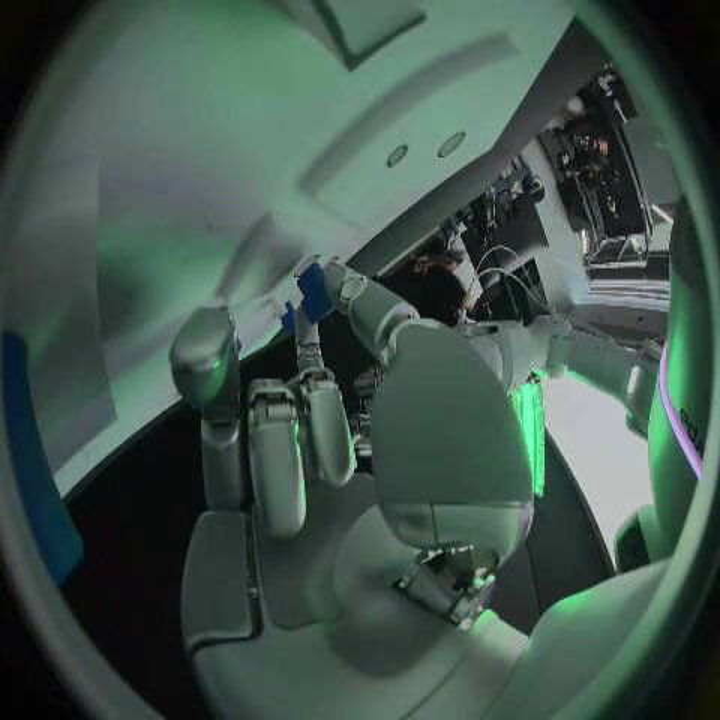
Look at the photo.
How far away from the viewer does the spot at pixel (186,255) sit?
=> About 6 cm
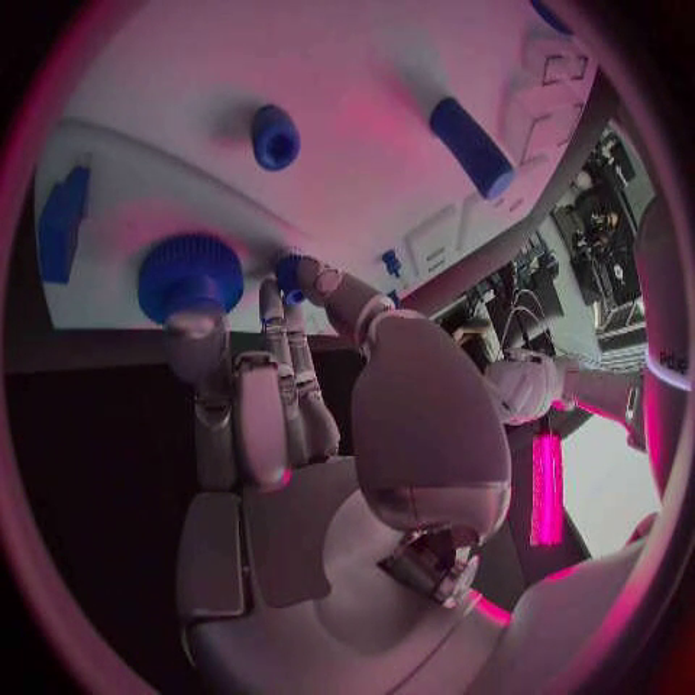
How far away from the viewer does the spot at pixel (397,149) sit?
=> About 7 cm
